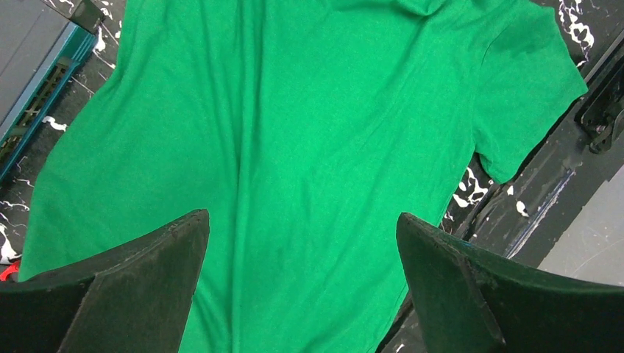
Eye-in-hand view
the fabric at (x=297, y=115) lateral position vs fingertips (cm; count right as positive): -0.6
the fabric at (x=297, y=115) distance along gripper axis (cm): 16.6
